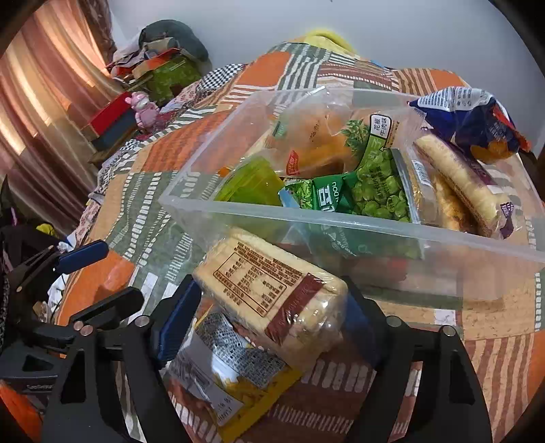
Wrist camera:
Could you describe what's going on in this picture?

A black gripper is reaching in close to a tan packet with a dark red band, just in front of a clear bin full of packaged items. Another packet with yellow edging lies below it, and a small pink soft toy and other clutter can be seen in the background.

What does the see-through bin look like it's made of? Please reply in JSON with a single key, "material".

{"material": "clear plastic"}

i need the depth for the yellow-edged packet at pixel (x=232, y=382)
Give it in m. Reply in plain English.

The yellow-edged packet at pixel (x=232, y=382) sits about 0.089 meters away.

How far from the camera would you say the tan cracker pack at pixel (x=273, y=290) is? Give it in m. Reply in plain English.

Approximately 0.083 meters.

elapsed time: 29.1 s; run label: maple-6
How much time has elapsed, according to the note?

29.1 seconds

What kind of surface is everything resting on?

The things are resting on a surface covered with multicoloured striped and patterned fabric.

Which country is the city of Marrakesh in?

Marrakesh is in Morocco.

